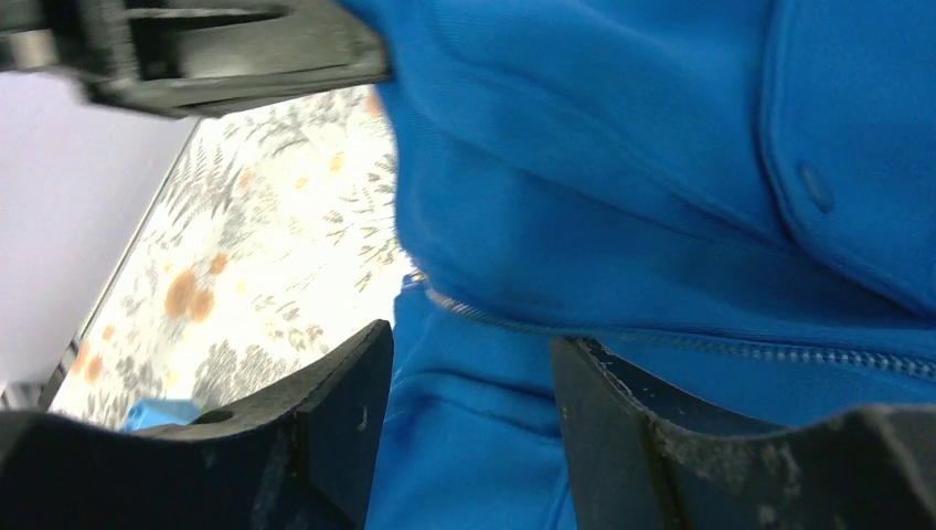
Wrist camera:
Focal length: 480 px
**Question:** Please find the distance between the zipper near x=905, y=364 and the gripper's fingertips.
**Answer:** 148 mm from the fingertips.

